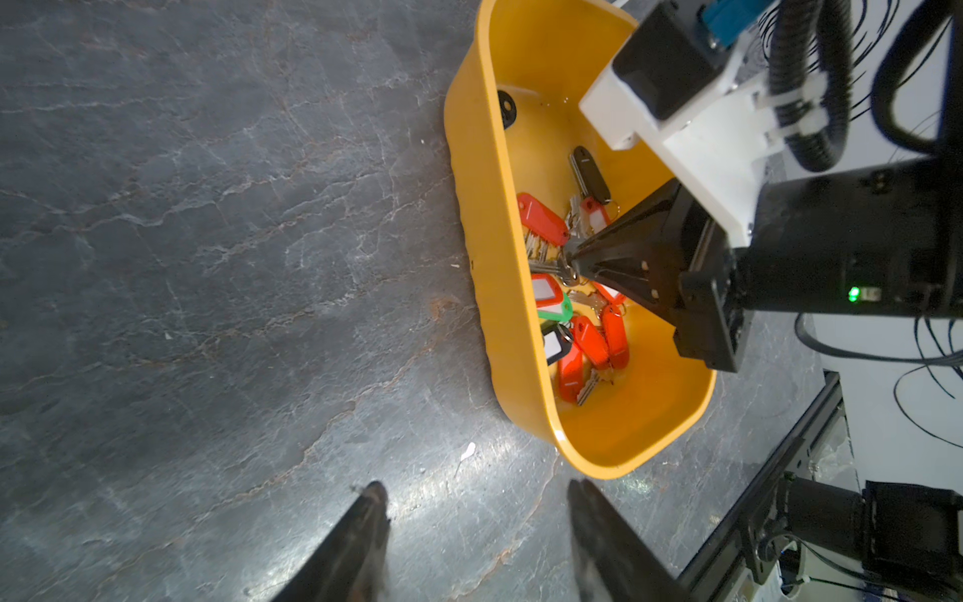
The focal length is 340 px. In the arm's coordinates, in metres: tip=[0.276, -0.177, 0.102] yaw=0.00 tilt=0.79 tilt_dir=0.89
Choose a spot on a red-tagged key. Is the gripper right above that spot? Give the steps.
Red-tagged key: at (590, 339)
Going straight down, the gripper lands at: (380, 427)
Error right in the picture: about 0.149 m
Error up in the picture: about 0.043 m
Picture right, in the arm's axes = (cos(yaw), sin(yaw)) = (cos(0.00), sin(0.00)) = (1.000, 0.000)
Picture up, in the arm's axes = (-sin(yaw), cos(yaw)) = (0.000, 1.000)
Move = error right * picture right + error up * picture up = 0.149 * (1.000, 0.000) + 0.043 * (0.000, 1.000) = (0.149, 0.043) m
Target = tip + move = (0.276, -0.177) + (0.149, 0.043) = (0.425, -0.134) m
Distance to move = sqrt(0.149^2 + 0.043^2) = 0.155 m
Lined up (within 0.02 m)? 0.155 >= 0.02, so no
